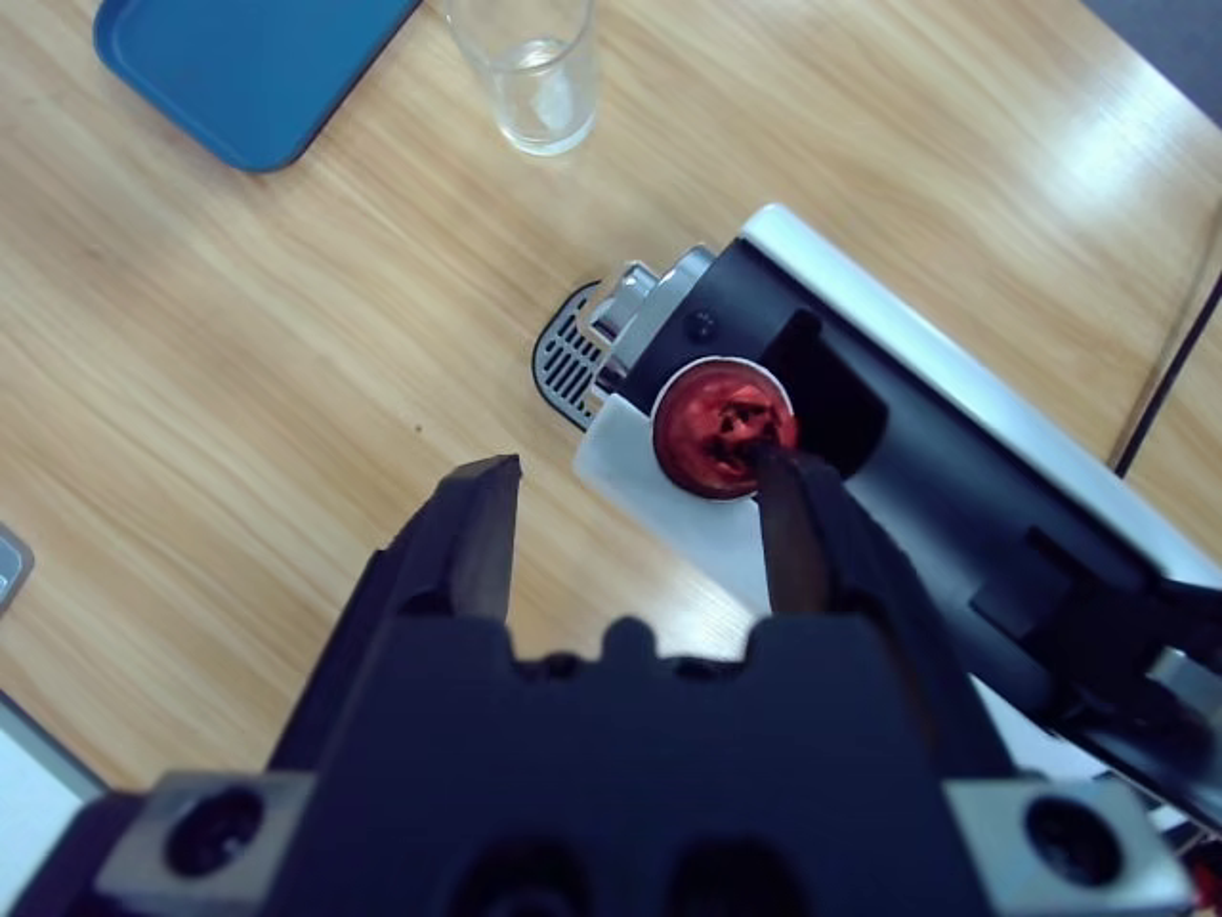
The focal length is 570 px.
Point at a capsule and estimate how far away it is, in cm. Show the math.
Position in the image: (720, 426)
Endpoints: (671, 480), (769, 373)
Size in the image = √((769 − 671)² + (480 − 373)²) = 145 px
Actual size ≈ 3.5 cm
Depth = focal length × actual size ÷ size in the image = 570 × 3.5 ÷ 145 = 13.8 cm
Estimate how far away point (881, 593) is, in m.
0.074
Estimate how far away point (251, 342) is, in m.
0.359
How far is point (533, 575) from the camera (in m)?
0.365
